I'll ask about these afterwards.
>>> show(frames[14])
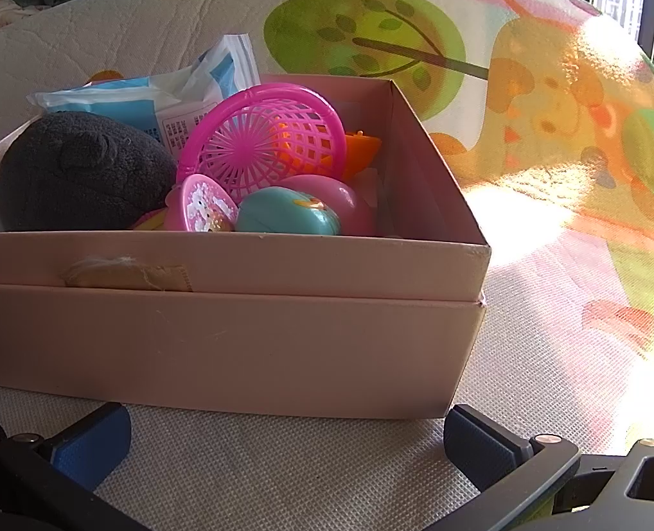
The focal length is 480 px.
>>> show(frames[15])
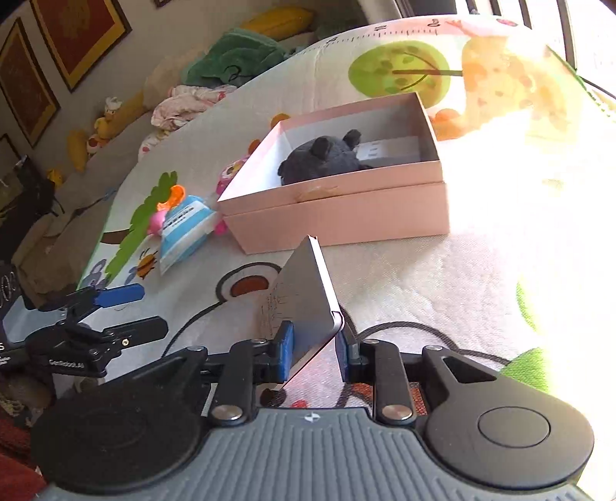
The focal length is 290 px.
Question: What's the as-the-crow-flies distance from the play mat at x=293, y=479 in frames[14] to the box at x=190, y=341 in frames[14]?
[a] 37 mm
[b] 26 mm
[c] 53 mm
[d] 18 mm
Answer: c

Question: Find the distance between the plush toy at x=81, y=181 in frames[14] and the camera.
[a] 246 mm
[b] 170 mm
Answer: b

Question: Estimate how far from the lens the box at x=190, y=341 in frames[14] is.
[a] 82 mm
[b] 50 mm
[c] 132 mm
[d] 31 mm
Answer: c

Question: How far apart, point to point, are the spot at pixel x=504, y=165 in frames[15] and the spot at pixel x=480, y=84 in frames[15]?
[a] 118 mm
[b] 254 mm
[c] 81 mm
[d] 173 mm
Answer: d

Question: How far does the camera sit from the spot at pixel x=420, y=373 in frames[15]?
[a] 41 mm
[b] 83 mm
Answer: b

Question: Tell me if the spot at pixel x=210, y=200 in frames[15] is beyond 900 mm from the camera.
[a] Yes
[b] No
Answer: b

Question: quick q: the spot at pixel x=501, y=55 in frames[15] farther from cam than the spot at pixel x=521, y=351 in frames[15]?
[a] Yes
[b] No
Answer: a

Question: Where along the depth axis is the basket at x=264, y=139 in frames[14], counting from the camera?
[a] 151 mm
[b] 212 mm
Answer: b

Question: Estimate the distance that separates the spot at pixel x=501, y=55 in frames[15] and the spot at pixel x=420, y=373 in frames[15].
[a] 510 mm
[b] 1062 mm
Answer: a

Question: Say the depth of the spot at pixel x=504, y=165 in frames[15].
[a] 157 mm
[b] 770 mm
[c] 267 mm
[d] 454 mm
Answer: c

